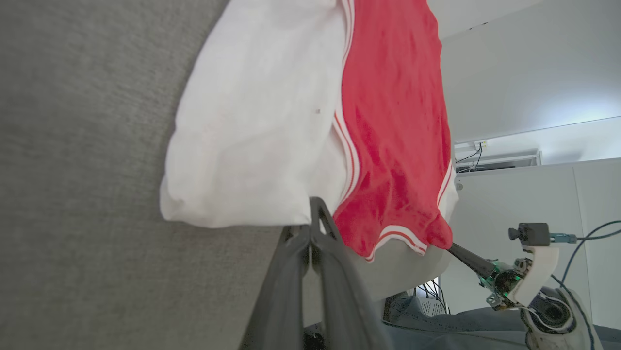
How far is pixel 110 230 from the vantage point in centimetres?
8.7

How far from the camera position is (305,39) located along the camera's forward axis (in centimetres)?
12.6

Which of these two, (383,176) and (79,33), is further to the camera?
(383,176)

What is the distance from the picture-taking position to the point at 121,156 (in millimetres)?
87

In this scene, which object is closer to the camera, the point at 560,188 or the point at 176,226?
the point at 176,226

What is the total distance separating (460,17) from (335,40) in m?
0.669

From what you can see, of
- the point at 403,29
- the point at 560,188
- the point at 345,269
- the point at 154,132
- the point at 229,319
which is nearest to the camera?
the point at 345,269

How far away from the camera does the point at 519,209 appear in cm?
128.7

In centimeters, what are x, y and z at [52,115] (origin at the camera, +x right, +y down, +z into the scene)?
(-8.3, -1.7, 7.3)

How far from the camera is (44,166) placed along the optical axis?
0.239 ft

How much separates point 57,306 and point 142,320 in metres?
0.031

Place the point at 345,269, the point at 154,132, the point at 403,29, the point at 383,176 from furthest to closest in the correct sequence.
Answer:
the point at 403,29
the point at 383,176
the point at 154,132
the point at 345,269

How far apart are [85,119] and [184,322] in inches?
3.78

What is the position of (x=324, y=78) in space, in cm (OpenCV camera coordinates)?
(0.9, -5.0, 13.2)

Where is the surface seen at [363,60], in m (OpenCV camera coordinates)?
(0.041, -0.081, 0.177)

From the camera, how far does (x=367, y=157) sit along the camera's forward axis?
0.170 metres

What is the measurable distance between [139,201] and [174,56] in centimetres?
6.0

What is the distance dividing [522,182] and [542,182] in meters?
0.088

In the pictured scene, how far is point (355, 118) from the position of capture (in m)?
0.166

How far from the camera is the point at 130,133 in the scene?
0.289 ft

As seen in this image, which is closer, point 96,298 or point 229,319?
point 96,298

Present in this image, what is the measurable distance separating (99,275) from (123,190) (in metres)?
0.033

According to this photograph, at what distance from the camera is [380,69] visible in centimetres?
19.8
